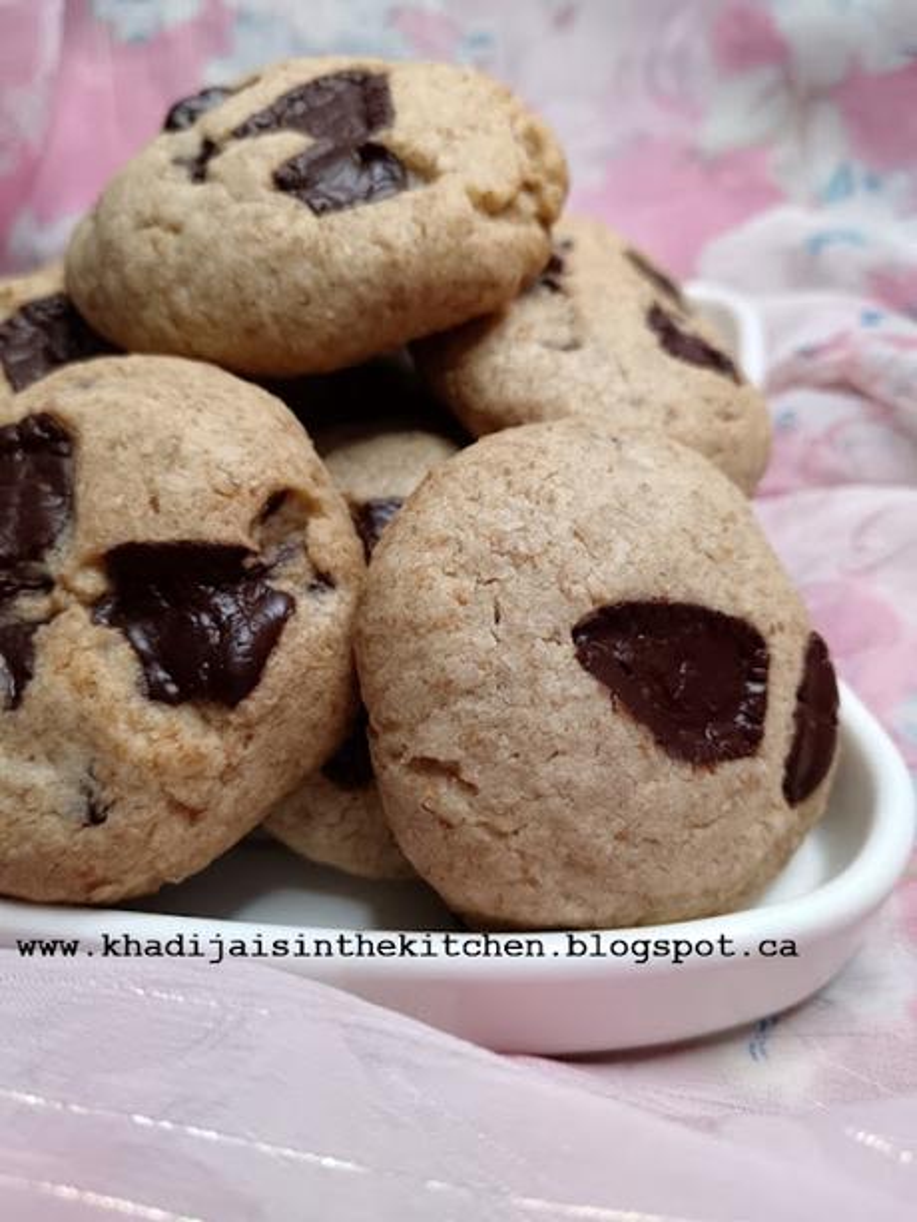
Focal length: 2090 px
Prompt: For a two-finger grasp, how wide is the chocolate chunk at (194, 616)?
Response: 22 millimeters

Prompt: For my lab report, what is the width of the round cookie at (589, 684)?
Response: 62 millimeters

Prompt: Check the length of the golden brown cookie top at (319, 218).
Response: 69 millimeters

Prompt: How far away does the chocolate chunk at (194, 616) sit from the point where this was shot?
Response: 250 millimeters

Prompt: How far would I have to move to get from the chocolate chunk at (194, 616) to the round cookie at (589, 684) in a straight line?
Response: 48 millimeters

